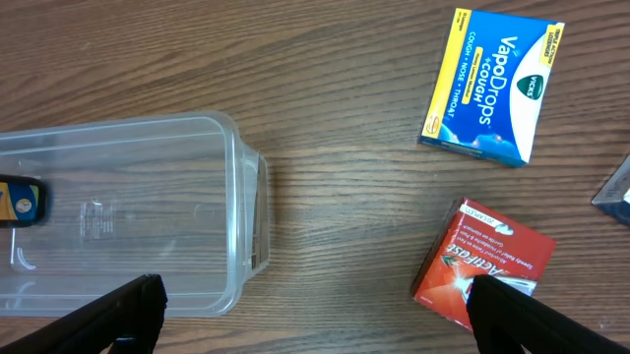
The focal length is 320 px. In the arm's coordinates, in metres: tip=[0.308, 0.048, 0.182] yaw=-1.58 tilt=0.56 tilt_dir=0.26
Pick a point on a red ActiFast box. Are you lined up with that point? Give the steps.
Red ActiFast box: pixel (484, 245)
Spot straight below the gripper: (349, 237)
Error right in the picture ≈ 0.102 m
Error up in the picture ≈ -0.001 m
Picture right, in the arm's axes = (cos(yaw), sin(yaw)) = (cos(-1.58), sin(-1.58)) = (-0.009, -1.000)
Picture up, in the arm's axes = (-sin(yaw), cos(yaw)) = (1.000, -0.009)
Move = error right · picture right + error up · picture up = 0.102 · (-0.009, -1.000) + (-0.001) · (1.000, -0.009) = (-0.002, -0.102) m
Target = tip + move = (0.308, 0.048) + (-0.002, -0.102) = (0.306, -0.054) m
Length of the move = √((-0.002)² + (-0.102)²) = 0.102 m
Lined up (within 0.02 m)? 0.102 ≥ 0.02, so no
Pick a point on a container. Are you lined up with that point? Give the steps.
Container: pixel (154, 180)
Spot straight below the gripper: (349, 237)
Error right in the picture ≈ -0.200 m
Error up in the picture ≈ 0.054 m
Picture right, in the arm's axes = (cos(yaw), sin(yaw)) = (cos(-1.58), sin(-1.58)) = (-0.009, -1.000)
Picture up, in the arm's axes = (-sin(yaw), cos(yaw)) = (1.000, -0.009)
Move = error right · picture right + error up · picture up = -0.200 · (-0.009, -1.000) + 0.054 · (1.000, -0.009) = (0.056, 0.200) m
Target = tip + move = (0.308, 0.048) + (0.056, 0.200) = (0.364, 0.248) m
Length of the move = √(0.056² + 0.200²) = 0.208 m
Lined up (within 0.02 m)? 0.208 ≥ 0.02, so no
